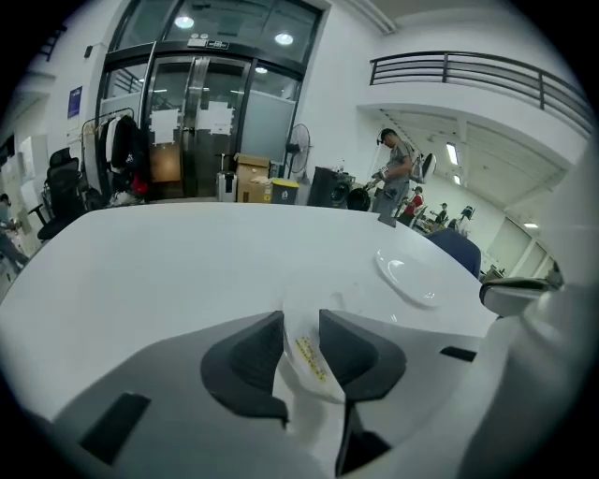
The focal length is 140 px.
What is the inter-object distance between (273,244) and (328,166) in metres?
3.00

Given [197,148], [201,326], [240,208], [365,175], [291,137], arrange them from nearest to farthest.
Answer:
[201,326] → [240,208] → [197,148] → [291,137] → [365,175]

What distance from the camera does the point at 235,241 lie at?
0.22 meters

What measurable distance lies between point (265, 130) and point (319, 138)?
3.348ft

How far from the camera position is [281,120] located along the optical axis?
2.13m

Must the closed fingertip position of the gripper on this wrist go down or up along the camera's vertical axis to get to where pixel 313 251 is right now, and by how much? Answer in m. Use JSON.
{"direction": "up", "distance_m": 0.039}

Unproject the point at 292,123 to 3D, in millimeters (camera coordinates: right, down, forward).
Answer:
(-140, -2289, 2203)

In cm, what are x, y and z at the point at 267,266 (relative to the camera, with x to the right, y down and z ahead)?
(-4.6, 3.3, 19.7)

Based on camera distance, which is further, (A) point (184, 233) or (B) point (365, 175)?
(B) point (365, 175)

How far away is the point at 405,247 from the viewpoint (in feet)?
1.22

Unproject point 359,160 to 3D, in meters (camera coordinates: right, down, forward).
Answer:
(1.443, -2.002, 2.968)

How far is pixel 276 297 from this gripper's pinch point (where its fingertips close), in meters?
0.06

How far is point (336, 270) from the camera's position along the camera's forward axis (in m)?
0.22

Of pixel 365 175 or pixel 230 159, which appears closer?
pixel 230 159

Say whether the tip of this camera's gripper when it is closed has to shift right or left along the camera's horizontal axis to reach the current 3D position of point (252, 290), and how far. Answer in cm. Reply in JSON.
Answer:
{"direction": "left", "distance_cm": 6.4}

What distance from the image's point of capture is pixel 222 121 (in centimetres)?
170.9

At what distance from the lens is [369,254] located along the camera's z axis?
288 mm

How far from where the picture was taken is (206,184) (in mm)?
2192

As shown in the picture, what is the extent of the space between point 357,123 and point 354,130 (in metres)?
0.19

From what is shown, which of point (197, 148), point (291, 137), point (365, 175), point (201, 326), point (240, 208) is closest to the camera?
point (201, 326)

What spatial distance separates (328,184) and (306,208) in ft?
6.74

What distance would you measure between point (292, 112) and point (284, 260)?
3141mm

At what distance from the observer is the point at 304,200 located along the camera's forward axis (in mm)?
2788

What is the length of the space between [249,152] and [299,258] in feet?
9.14

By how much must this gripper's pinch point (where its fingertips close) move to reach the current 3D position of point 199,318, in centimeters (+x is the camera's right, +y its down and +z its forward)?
(-10.7, 2.1, 0.3)

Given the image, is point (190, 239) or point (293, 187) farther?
point (293, 187)

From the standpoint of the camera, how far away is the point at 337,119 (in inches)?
86.34
